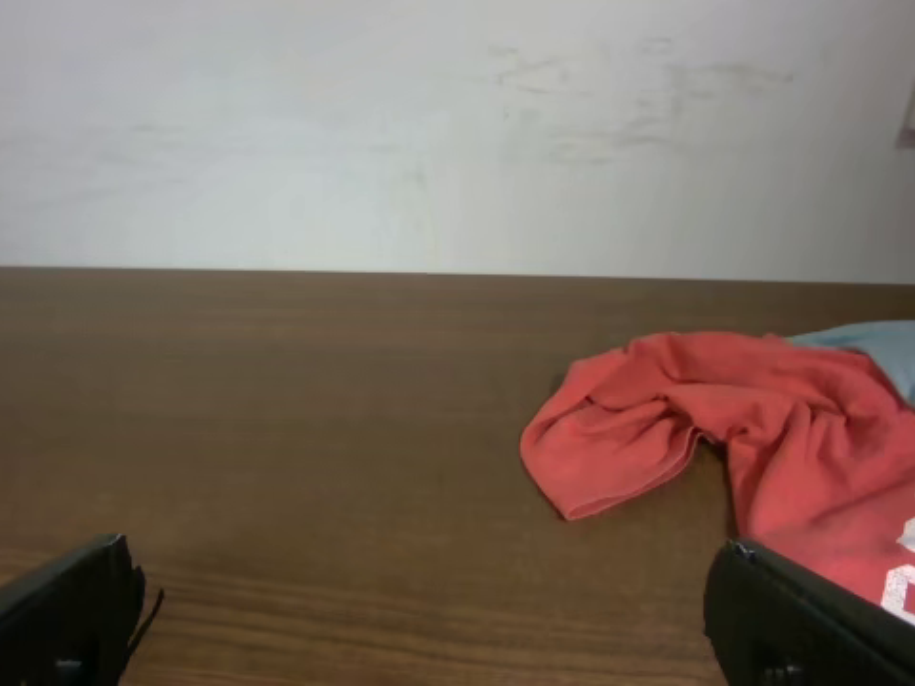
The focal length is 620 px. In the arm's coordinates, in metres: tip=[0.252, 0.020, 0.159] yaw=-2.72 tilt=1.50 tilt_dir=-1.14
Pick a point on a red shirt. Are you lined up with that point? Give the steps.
Red shirt: at (750, 397)
Spot straight below the gripper: below the picture
Offset right in the picture ≈ 0.189 m
Offset up in the picture ≈ 0.242 m
Picture right, in the arm's axes = (cos(yaw), sin(yaw)) = (cos(-2.72), sin(-2.72)) = (-0.912, -0.409)
Picture up, in the arm's axes = (-sin(yaw), cos(yaw)) = (0.409, -0.912)
Move = offset right × picture right + offset up × picture up = 0.189 × (-0.912, -0.409) + 0.242 × (0.409, -0.912) = (-0.073, -0.298) m
Target = tip + move = (0.252, 0.020) + (-0.073, -0.298) = (0.179, -0.278) m
Distance to move = √((-0.073)² + (-0.298)²) = 0.307 m
Lined up (within 0.02 m)? 0.307 ≥ 0.02, so no
